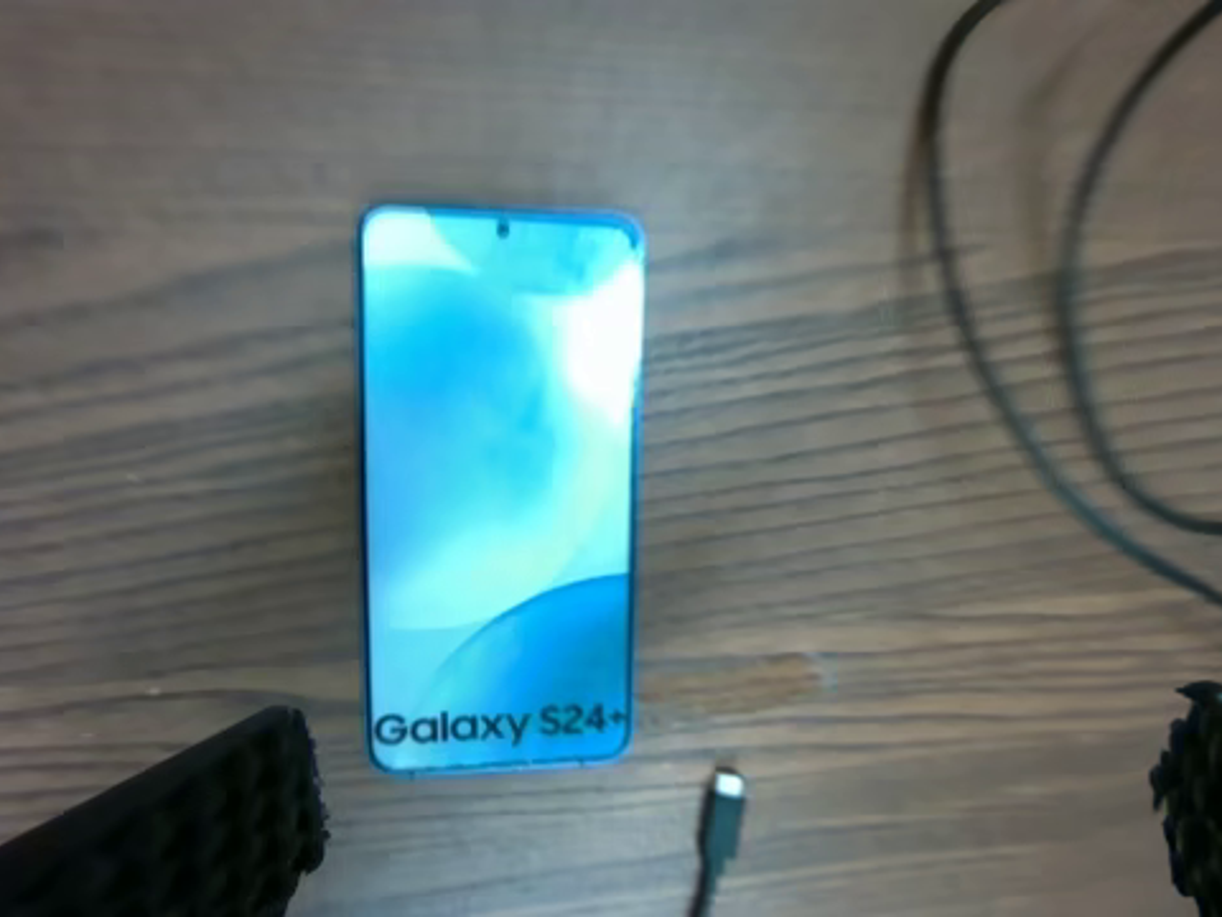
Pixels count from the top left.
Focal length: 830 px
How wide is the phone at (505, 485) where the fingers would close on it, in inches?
2.9in

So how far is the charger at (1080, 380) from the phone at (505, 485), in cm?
18.9cm

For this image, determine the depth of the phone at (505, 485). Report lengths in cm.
22.9cm

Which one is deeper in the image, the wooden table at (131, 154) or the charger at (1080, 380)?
the charger

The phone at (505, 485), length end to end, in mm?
156mm

